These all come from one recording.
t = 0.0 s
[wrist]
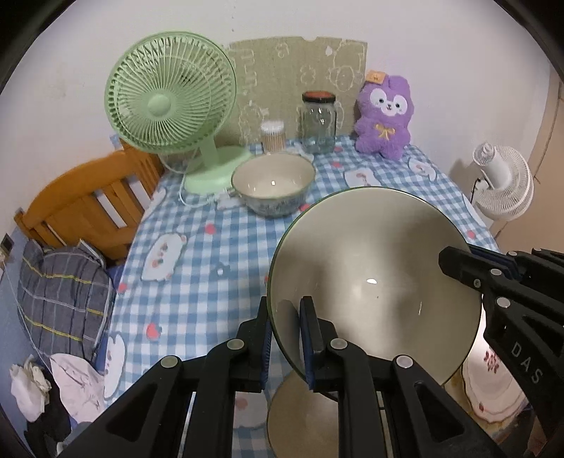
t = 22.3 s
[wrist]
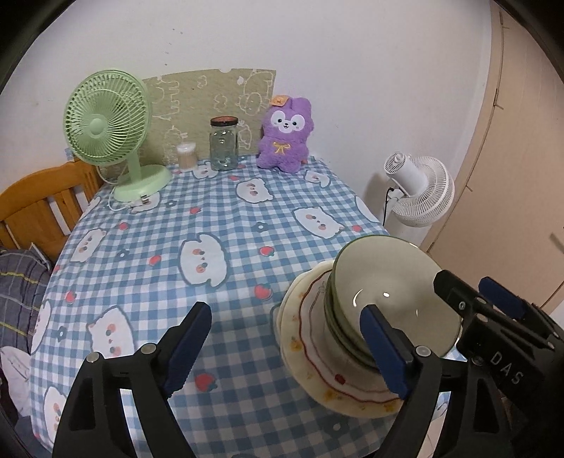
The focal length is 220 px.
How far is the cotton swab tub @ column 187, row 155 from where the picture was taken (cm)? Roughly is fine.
49 cm.
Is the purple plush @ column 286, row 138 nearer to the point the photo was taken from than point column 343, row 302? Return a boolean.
False
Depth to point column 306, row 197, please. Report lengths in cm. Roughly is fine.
48 cm.
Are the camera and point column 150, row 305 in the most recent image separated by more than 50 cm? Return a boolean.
False
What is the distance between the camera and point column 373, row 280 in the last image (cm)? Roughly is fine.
19 cm.
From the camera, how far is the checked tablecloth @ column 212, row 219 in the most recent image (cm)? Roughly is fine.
39 cm.
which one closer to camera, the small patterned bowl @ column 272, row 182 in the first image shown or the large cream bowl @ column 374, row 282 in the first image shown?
The large cream bowl.
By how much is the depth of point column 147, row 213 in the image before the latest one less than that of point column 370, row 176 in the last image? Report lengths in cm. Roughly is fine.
43 cm.
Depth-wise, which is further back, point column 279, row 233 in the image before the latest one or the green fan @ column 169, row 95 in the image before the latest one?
Point column 279, row 233 in the image before the latest one.
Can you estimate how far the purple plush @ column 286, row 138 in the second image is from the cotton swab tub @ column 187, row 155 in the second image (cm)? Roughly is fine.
26 cm.
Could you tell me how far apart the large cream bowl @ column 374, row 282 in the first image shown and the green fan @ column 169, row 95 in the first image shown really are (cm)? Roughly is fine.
32 cm.
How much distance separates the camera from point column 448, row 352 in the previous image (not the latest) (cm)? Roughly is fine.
9 cm.
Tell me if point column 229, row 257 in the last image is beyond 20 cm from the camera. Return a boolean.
True
